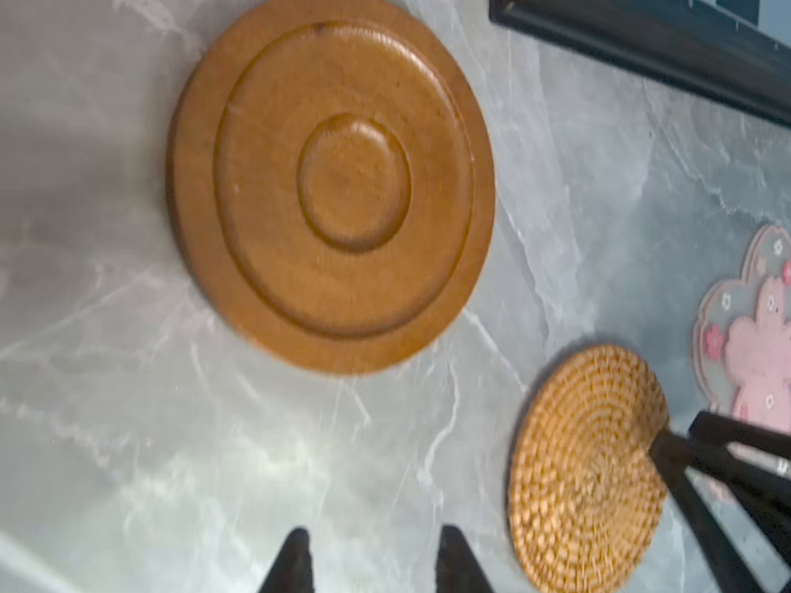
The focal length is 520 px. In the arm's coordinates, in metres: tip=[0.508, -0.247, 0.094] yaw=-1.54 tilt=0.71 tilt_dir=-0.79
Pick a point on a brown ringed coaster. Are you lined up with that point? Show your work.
Brown ringed coaster: at (328, 181)
Going straight down, the gripper lands at: (252, 440)
Error right in the picture ≈ 0.021 m
Error up in the picture ≈ 0.071 m
Picture right, in the arm's axes = (cos(yaw), sin(yaw)) = (cos(-1.54), sin(-1.54)) = (0.031, -1.000)
Picture up, in the arm's axes = (-sin(yaw), cos(yaw)) = (1.000, 0.031)
Move = error right · picture right + error up · picture up = 0.021 · (0.031, -1.000) + 0.071 · (1.000, 0.031) = (0.072, -0.019) m
Target = tip + move = (0.508, -0.247) + (0.072, -0.019) = (0.580, -0.266) m
Distance to move = √(0.072² + (-0.019)²) = 0.074 m
Lined up (within 0.02 m)? 0.074 ≥ 0.02, so no
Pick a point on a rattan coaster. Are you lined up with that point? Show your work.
Rattan coaster: at (583, 480)
Going straight down, the gripper lands at: (252, 440)
Error right in the picture ≈ 0.145 m
Error up in the picture ≈ -0.041 m
Picture right, in the arm's axes = (cos(yaw), sin(yaw)) = (cos(-1.54), sin(-1.54)) = (0.031, -1.000)
Picture up, in the arm's axes = (-sin(yaw), cos(yaw)) = (1.000, 0.031)
Move = error right · picture right + error up · picture up = 0.145 · (0.031, -1.000) + (-0.041) · (1.000, 0.031) = (-0.037, -0.146) m
Target = tip + move = (0.508, -0.247) + (-0.037, -0.146) = (0.471, -0.393) m
Distance to move = √((-0.037)² + (-0.146)²) = 0.151 m
Lined up (within 0.02 m)? 0.151 ≥ 0.02, so no
